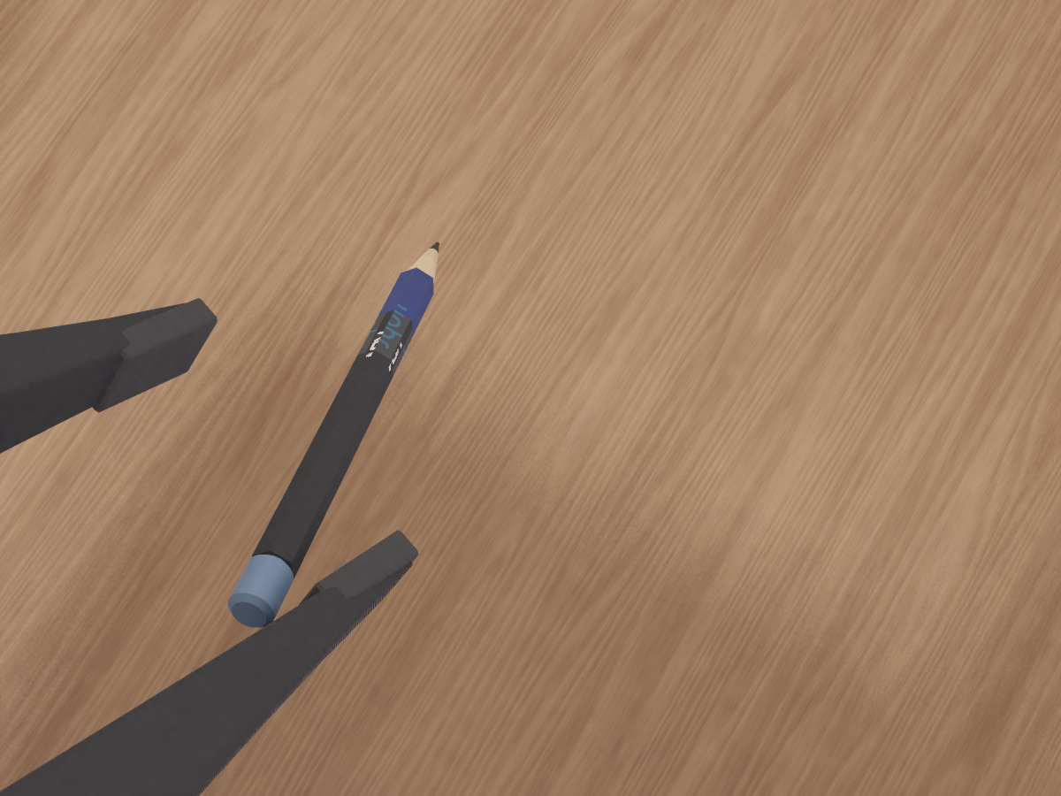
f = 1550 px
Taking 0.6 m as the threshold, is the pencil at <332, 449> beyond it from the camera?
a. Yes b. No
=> b. No
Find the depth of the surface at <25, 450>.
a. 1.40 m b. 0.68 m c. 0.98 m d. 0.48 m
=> a. 1.40 m
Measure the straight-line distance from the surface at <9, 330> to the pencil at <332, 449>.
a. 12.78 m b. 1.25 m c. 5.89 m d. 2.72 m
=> b. 1.25 m
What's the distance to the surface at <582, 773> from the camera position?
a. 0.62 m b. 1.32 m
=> b. 1.32 m
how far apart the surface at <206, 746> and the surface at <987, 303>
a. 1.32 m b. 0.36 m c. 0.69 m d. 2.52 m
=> a. 1.32 m
